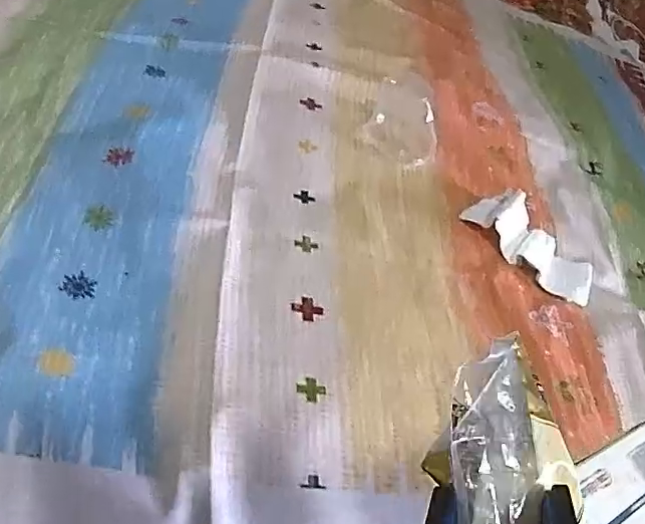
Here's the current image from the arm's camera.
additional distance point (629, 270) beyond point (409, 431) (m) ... 0.197
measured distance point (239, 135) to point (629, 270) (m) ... 0.376
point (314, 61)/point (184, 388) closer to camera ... point (184, 388)
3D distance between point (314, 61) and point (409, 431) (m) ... 0.396
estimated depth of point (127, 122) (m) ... 0.458
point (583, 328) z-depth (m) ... 0.454
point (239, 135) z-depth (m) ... 0.486
